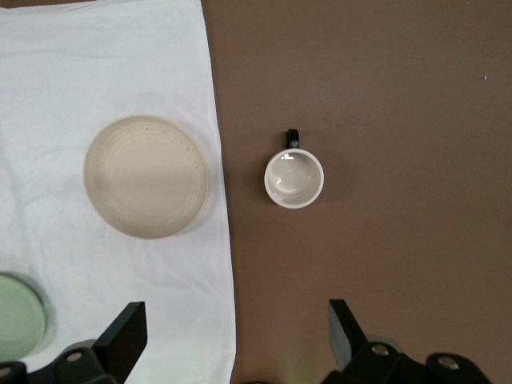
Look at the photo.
- Suppose someone pokes the plate at pixel (x=146, y=171) so it slides left in the picture; does it go toward the centre or away from the centre of the frame?
- Away from the centre.
- The plate at pixel (x=146, y=171) lands on which side, right or left, if the image is flipped top-to-bottom?
- Left.
